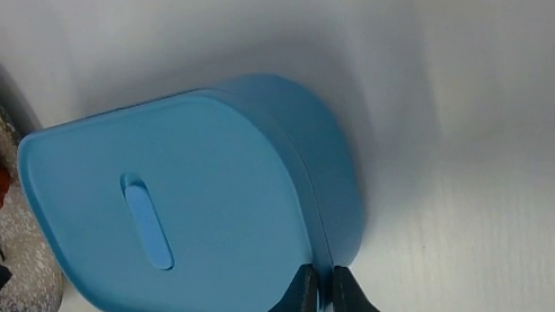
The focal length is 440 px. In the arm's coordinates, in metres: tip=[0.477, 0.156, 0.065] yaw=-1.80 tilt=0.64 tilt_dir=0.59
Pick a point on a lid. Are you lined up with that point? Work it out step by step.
Lid: at (164, 199)
Spot straight below the gripper: (385, 213)
Offset right in the picture ≈ -0.077 m
Offset up in the picture ≈ 0.011 m
Picture right, in the arm's axes = (cos(yaw), sin(yaw)) = (cos(-1.80), sin(-1.80)) = (-0.227, -0.974)
Picture up, in the arm's axes = (-sin(yaw), cos(yaw)) = (0.974, -0.227)
Move = offset right * picture right + offset up * picture up = -0.077 * (-0.227, -0.974) + 0.011 * (0.974, -0.227) = (0.028, 0.073) m
Goal = tip + move = (0.477, 0.156) + (0.028, 0.073) = (0.505, 0.229) m
Distance to move = sqrt(0.028^2 + 0.073^2) = 0.078 m
Lined up (within 0.02 m)? 0.078 >= 0.02, so no
